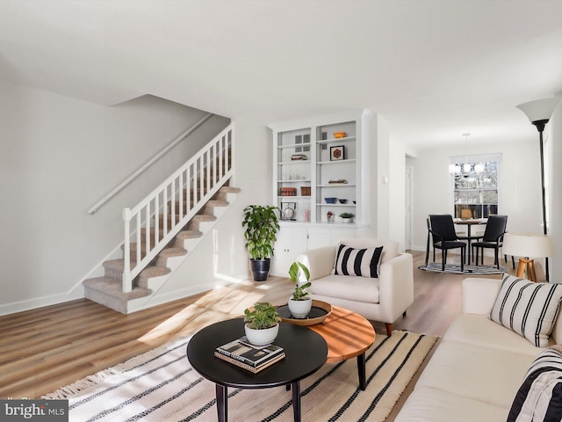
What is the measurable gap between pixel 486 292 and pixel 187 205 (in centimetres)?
357

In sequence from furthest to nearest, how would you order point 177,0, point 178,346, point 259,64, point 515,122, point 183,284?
point 515,122 → point 183,284 → point 259,64 → point 178,346 → point 177,0

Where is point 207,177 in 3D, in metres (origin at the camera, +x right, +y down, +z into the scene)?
(-1.05, -0.48, 4.83)

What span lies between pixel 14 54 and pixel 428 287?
17.5 ft

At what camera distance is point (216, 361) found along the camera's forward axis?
1.59 m

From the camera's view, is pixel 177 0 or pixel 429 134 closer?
pixel 177 0

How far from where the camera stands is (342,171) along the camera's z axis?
5254 millimetres

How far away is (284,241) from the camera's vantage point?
547 cm

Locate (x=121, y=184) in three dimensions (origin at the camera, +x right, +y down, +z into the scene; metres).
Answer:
(-2.19, -0.37, 4.64)

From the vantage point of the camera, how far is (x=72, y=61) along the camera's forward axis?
3.15 m

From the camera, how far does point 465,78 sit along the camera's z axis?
355cm

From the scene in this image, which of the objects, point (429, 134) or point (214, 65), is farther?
point (429, 134)

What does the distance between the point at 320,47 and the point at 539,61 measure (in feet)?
6.92

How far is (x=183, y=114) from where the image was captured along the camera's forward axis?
5.52m

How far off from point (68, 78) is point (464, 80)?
4196 millimetres

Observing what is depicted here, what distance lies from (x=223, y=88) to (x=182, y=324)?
2592 mm

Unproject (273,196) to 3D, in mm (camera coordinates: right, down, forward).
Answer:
(-127, -246, 5715)

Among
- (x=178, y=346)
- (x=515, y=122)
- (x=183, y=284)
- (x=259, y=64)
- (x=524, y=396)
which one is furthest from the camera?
(x=515, y=122)

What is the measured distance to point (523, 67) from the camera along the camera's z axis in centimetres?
327

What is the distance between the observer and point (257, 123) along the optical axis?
556cm

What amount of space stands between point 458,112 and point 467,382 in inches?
176

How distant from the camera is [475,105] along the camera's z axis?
451 centimetres

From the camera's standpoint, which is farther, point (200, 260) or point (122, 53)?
point (200, 260)
